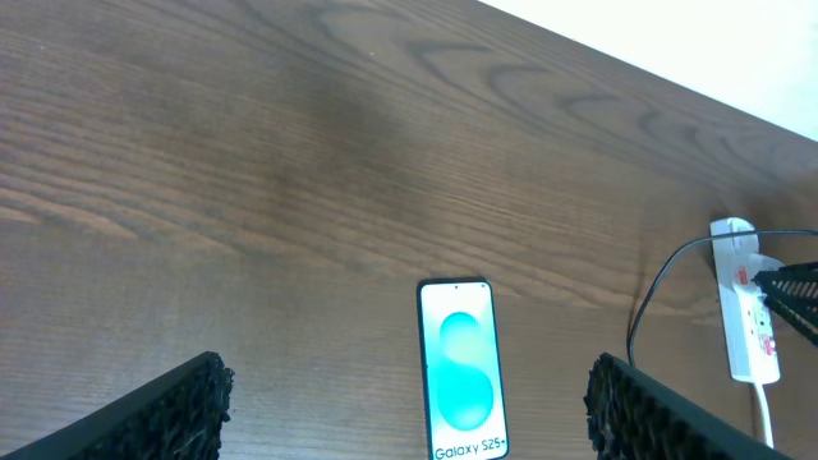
Measured only along the gripper's pointing direction, how far away from the fingertips is the phone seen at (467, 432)?
A) 17.4 cm
B) 9.9 cm
C) 5.6 cm
A) 17.4 cm
In this wrist-cam shot, should you move up or down to point straight at the phone?
A) up
B) down
B) down
L/R offset to the phone from the tips?
A) 4.8 cm left
B) 4.8 cm right
B) 4.8 cm right
